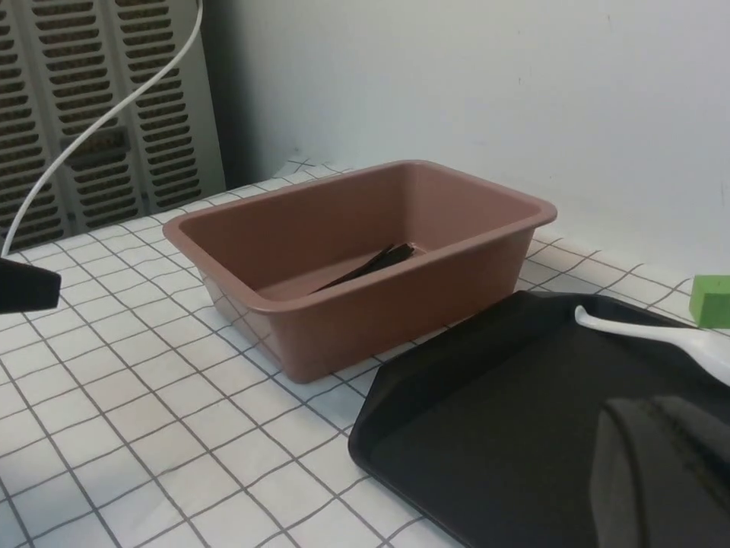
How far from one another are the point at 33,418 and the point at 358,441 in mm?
240

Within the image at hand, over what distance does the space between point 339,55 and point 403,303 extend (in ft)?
1.521

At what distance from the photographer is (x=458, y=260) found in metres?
0.509

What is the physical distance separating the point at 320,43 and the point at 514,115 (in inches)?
12.07

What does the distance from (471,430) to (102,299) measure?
38.0 centimetres

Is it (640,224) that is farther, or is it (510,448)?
(640,224)

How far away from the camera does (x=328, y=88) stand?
89.9 centimetres

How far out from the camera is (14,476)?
1.443 feet

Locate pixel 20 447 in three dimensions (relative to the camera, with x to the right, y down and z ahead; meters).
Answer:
(-0.234, 0.118, 0.465)

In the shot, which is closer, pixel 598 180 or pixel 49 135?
pixel 598 180

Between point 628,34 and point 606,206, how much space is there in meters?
0.155

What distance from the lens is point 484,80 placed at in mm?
709

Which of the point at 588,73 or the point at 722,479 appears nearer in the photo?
the point at 722,479

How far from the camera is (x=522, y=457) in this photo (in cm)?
44.1

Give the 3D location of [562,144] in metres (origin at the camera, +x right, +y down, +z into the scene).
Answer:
(0.189, -0.124, 0.667)

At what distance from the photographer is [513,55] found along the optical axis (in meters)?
0.672

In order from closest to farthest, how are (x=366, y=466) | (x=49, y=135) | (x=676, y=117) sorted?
(x=366, y=466), (x=676, y=117), (x=49, y=135)

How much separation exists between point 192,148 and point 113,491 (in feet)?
2.389

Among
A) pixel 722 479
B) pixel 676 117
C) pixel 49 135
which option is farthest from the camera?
pixel 49 135

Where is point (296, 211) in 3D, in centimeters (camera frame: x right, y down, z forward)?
(-6.3, -5.7, 62.8)

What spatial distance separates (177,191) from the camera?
1.077 meters

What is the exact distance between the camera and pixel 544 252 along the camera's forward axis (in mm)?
686

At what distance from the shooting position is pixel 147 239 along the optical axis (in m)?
0.776
